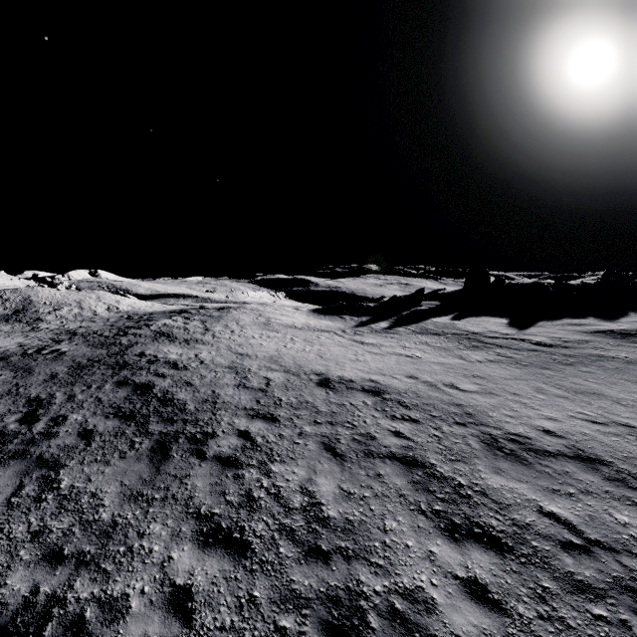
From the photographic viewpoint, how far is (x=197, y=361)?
1427 centimetres

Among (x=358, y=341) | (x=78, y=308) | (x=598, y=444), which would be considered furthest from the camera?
(x=78, y=308)

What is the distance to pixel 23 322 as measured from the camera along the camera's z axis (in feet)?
83.4

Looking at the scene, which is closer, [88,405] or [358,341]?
[88,405]

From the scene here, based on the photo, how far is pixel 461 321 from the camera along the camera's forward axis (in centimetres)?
2883

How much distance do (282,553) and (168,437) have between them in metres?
4.59

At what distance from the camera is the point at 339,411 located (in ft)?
32.1

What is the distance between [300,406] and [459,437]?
465cm

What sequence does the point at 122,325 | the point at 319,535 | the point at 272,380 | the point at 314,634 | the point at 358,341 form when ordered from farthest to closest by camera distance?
1. the point at 122,325
2. the point at 358,341
3. the point at 272,380
4. the point at 319,535
5. the point at 314,634

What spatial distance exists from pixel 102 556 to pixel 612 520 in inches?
340

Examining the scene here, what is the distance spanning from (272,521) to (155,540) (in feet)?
6.29

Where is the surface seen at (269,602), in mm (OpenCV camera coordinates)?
(-675, 3893, 4363)

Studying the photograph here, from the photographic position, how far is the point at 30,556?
16.4ft

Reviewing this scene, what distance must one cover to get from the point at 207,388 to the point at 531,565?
971cm

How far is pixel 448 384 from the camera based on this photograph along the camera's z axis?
489 inches

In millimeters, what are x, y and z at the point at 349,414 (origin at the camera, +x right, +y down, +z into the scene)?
(945, 2895, 9602)

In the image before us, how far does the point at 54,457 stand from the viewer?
739 cm

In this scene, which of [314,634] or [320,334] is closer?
[314,634]

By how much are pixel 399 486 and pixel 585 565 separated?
2950mm

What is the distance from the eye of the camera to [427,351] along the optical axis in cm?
1802

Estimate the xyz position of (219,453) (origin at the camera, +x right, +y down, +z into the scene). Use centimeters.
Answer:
(-236, 321, 758)

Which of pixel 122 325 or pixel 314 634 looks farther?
pixel 122 325

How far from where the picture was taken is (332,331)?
23266 mm
